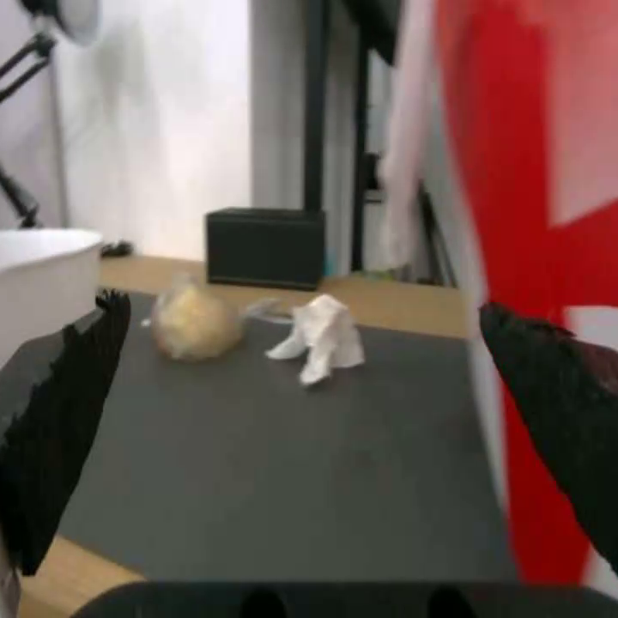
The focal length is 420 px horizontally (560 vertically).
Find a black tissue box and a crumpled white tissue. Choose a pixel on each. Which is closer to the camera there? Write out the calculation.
Black tissue box: at (265, 245), depth: about 70.7 cm
Crumpled white tissue: at (318, 337), depth: about 41.9 cm
Comparison: 41.9 < 70.7
Answer: crumpled white tissue
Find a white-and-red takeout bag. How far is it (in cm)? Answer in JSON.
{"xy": [568, 172], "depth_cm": 13.5}
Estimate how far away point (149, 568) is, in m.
0.242
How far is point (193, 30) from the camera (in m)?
0.869
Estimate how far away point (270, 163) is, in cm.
94.7
